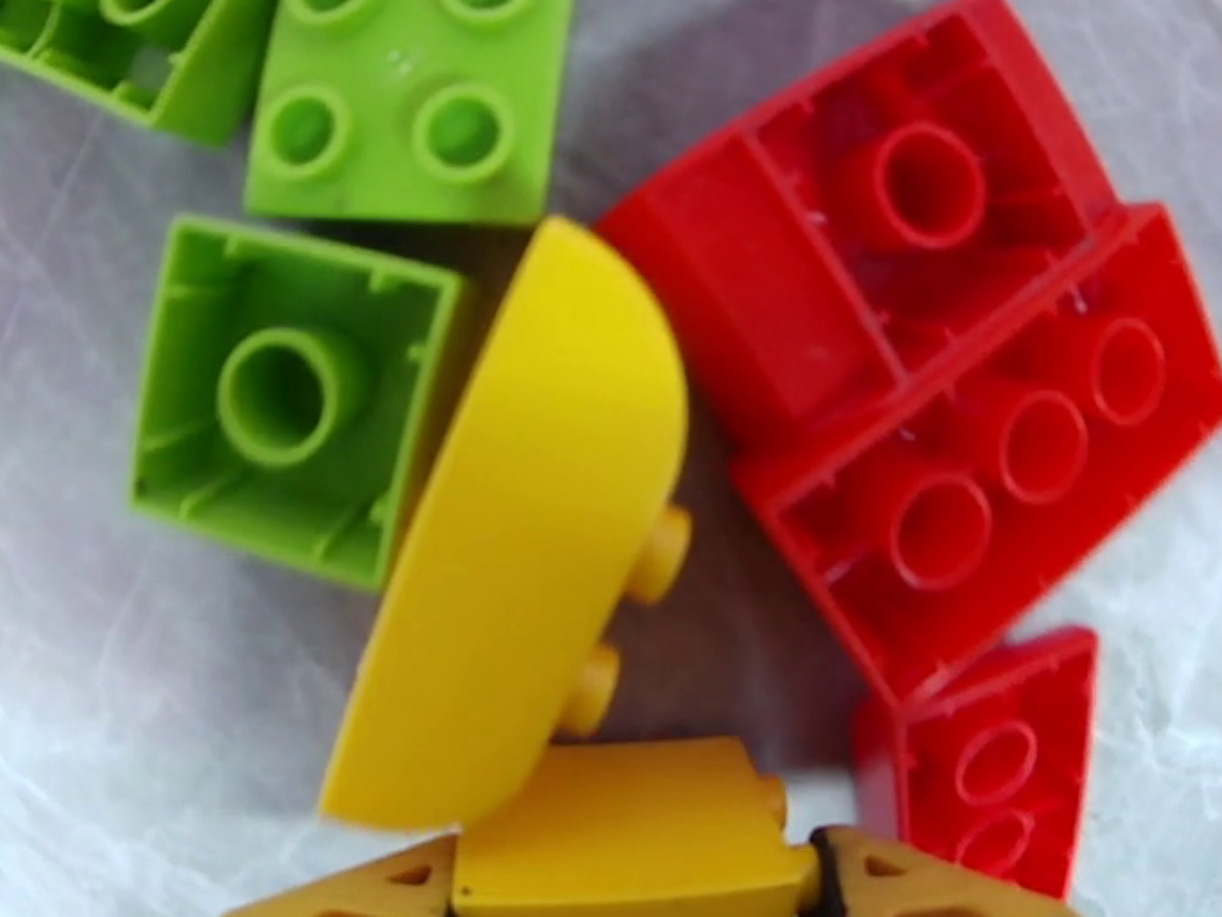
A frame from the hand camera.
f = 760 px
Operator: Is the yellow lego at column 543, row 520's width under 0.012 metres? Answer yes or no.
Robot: No.
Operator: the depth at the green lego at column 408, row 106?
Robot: 0.062 metres.
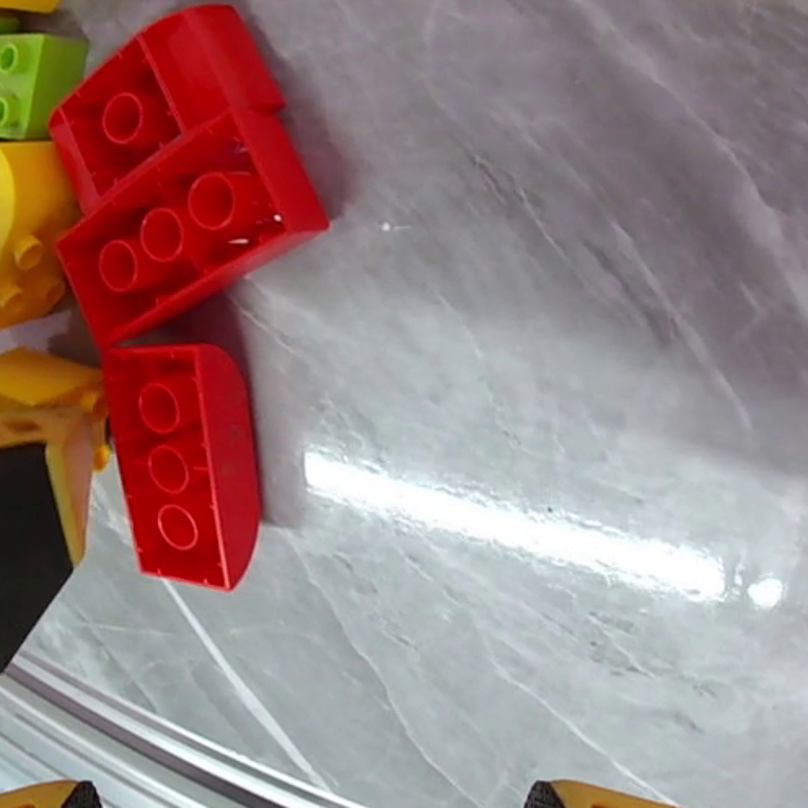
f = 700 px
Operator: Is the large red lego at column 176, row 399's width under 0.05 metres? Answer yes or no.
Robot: Yes.
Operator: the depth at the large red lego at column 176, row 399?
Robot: 0.164 metres.
